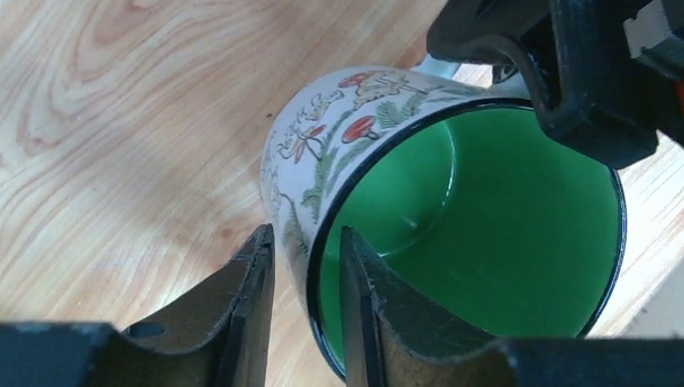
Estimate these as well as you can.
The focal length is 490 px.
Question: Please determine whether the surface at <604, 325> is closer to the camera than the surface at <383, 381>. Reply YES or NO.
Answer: NO

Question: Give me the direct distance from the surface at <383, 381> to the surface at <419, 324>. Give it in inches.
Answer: about 0.6 in

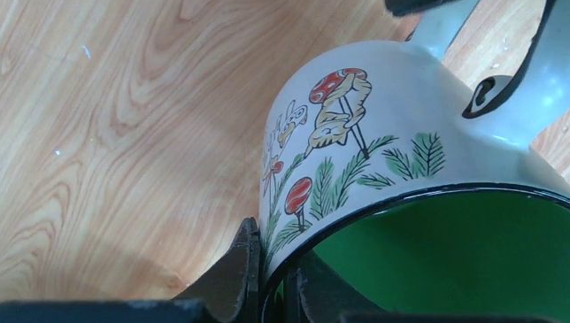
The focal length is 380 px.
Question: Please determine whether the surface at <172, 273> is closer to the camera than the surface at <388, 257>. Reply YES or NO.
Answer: NO

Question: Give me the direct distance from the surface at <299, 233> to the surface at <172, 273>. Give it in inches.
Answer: about 7.4 in

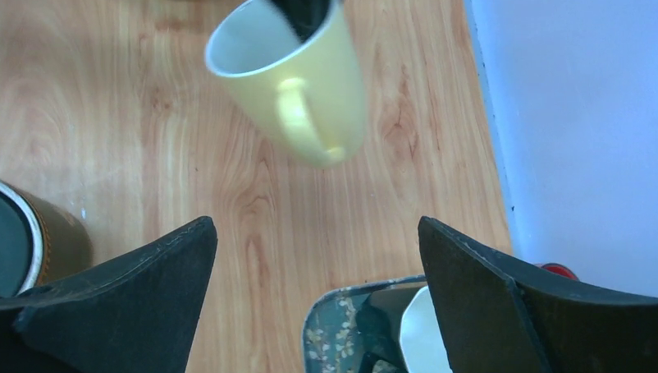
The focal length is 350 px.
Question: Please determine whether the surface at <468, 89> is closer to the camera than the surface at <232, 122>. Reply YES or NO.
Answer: NO

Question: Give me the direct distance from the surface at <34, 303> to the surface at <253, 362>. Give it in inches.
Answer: about 11.8 in

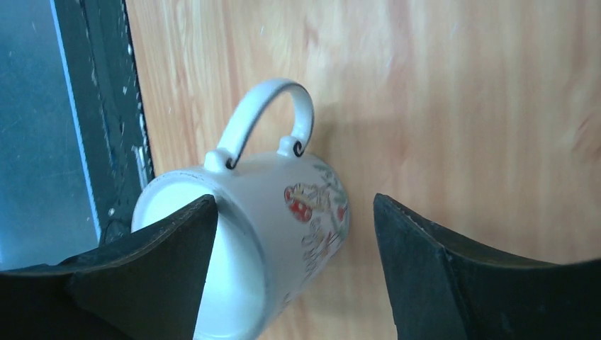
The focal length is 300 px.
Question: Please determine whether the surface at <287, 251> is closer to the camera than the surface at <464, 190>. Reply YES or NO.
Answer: YES

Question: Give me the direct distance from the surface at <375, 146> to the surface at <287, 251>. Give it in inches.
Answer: about 4.2 in

